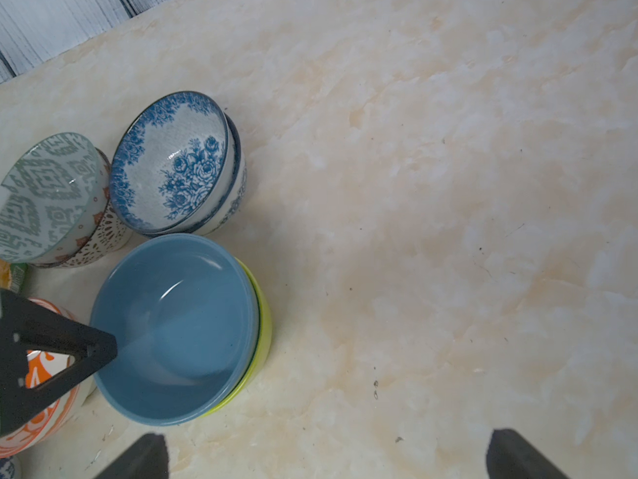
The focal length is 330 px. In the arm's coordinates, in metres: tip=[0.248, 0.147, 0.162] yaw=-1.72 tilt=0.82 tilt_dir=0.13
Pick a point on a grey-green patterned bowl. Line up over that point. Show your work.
Grey-green patterned bowl: pixel (50, 193)
Going straight down, the gripper lands at: (386, 388)
Offset right in the picture ≈ -0.305 m
Offset up in the picture ≈ 0.158 m
Picture right, in the arm's axes = (cos(yaw), sin(yaw)) = (cos(-1.72), sin(-1.72)) = (-0.149, -0.989)
Picture up, in the arm's axes = (-sin(yaw), cos(yaw)) = (0.989, -0.149)
Move = offset right × picture right + offset up × picture up = -0.305 × (-0.149, -0.989) + 0.158 × (0.989, -0.149) = (0.202, 0.278) m
Goal = tip + move = (0.248, 0.147) + (0.202, 0.278) = (0.450, 0.425) m
Distance to move = √(0.202² + 0.278²) = 0.344 m
Lined up already (within 0.02 m)? 0.344 ≥ 0.02, so no
